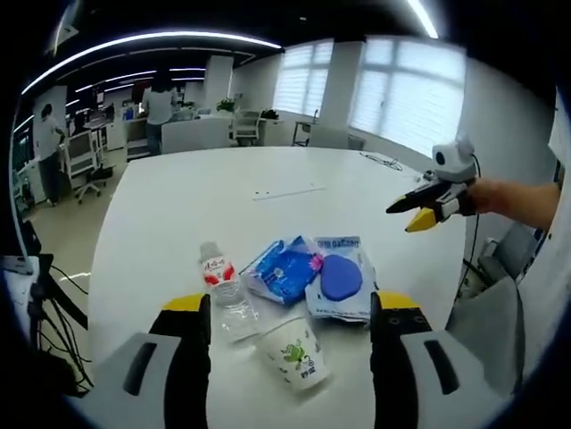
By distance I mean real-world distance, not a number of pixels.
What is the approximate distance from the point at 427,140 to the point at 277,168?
2247mm

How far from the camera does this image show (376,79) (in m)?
2.14

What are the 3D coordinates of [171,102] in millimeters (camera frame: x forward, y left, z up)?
(1460, 1276, 1184)

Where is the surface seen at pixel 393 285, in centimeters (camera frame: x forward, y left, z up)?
(32.8, -21.3, -15.1)

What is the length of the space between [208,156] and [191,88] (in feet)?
19.29

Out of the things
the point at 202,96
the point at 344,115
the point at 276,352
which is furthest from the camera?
the point at 202,96

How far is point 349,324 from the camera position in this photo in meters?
0.25

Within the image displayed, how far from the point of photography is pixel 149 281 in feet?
0.78

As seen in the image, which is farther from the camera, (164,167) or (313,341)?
(164,167)

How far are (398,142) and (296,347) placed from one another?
2.76 meters

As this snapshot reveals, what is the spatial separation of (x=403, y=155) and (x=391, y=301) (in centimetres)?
268.8

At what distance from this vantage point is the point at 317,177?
2.570 feet

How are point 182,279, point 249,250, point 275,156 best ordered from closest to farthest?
point 182,279 < point 249,250 < point 275,156

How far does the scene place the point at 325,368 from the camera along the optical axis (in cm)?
14.7

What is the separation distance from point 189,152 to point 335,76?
10.033ft

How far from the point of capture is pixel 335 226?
0.48 m

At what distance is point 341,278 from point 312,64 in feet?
13.53

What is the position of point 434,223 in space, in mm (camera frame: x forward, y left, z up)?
(223, -216, -17)

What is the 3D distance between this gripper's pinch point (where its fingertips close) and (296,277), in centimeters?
17.9

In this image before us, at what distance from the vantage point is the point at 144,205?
41.1 cm

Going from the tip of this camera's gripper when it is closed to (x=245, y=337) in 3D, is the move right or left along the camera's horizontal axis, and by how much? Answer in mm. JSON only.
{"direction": "left", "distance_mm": 58}

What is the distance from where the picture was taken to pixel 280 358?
15.4cm

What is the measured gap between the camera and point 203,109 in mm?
3512

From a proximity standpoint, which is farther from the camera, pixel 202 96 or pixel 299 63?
pixel 202 96

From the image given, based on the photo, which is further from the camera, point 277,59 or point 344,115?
point 277,59

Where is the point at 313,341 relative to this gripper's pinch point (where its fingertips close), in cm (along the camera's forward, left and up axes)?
(5.1, -2.9, -9.5)

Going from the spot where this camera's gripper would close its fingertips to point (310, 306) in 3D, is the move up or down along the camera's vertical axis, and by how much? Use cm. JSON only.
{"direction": "down", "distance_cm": 8.2}
